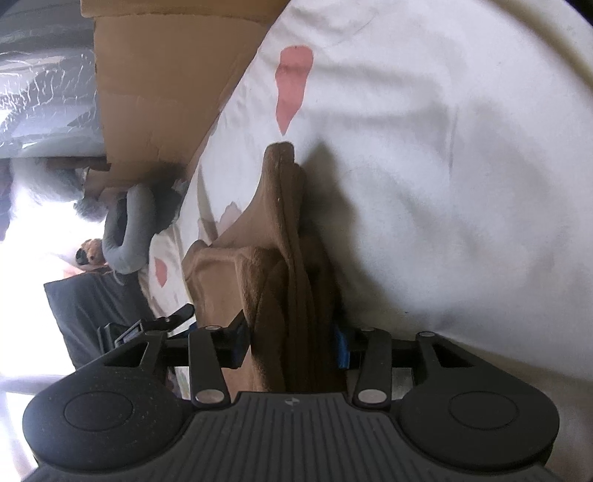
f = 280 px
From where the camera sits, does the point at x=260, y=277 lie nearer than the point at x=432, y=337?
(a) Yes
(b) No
b
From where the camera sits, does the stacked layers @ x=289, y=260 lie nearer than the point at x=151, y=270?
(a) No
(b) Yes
b
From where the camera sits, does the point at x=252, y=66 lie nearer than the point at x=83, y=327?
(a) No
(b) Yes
b
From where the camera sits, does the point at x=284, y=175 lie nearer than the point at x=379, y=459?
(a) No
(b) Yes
a
